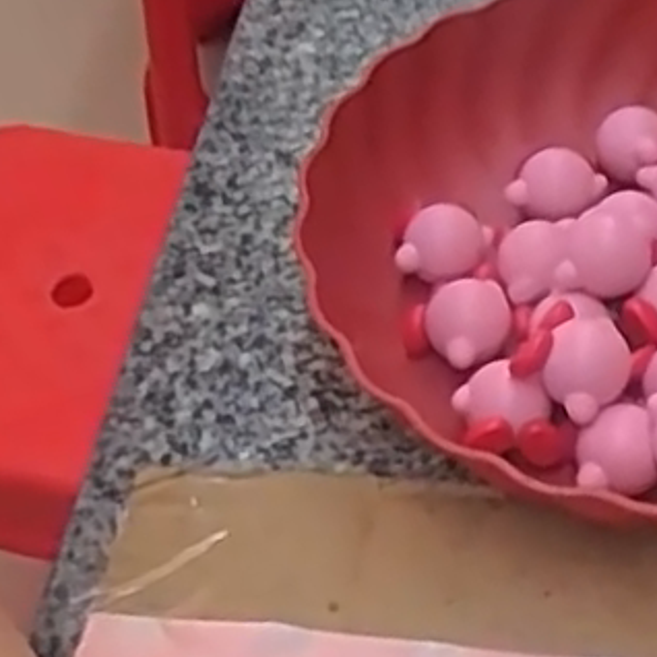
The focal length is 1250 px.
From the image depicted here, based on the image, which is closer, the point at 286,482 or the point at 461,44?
the point at 286,482

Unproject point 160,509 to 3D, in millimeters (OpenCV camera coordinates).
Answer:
(-53, 58, 406)

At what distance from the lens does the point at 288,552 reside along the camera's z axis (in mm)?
386

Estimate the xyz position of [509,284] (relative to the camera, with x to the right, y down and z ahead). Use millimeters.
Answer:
(63, -15, 428)

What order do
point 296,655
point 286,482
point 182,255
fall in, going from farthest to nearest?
point 182,255 > point 286,482 > point 296,655

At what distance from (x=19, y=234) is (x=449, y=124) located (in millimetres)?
440

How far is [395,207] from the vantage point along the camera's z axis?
45.5cm

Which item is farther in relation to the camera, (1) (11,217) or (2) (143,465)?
(1) (11,217)

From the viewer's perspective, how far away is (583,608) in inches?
14.48

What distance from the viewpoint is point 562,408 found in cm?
39.1

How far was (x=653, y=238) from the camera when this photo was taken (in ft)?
1.345

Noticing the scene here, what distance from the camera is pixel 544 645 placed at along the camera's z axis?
363mm

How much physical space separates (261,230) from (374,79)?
0.072 m

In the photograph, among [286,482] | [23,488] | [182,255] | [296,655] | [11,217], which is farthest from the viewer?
[11,217]

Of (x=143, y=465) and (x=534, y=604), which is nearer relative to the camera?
(x=534, y=604)

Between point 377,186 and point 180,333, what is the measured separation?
0.288ft

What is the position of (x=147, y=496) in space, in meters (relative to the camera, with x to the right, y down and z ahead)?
(-0.058, 0.054, 0.411)

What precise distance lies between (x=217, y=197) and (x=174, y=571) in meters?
0.164

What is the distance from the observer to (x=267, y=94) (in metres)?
0.529

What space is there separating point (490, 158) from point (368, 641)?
0.204 metres

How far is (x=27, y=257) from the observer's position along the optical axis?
0.824 m

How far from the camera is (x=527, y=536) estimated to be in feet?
1.263

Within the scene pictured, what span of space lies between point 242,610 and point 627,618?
114 mm
